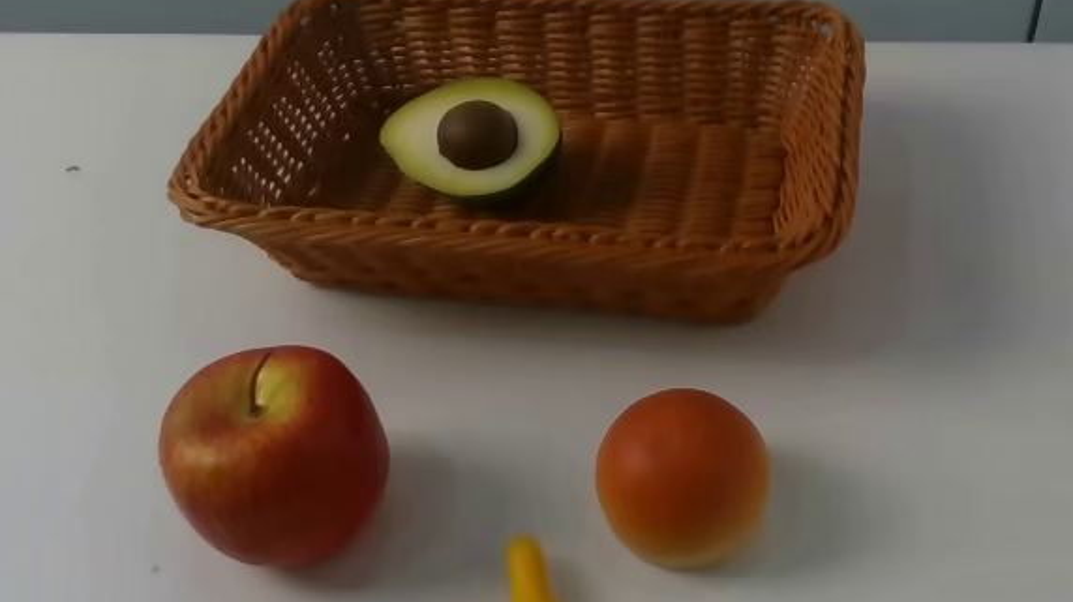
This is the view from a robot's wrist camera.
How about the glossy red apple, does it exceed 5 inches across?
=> no
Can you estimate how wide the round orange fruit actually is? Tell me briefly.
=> Just about 2.5 inches.
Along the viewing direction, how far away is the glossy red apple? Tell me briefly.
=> I'd say 15.5 inches.
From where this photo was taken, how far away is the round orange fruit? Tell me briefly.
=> 15.9 inches or so.
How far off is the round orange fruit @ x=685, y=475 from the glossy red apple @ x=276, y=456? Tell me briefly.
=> The distance is about 5.6 inches.
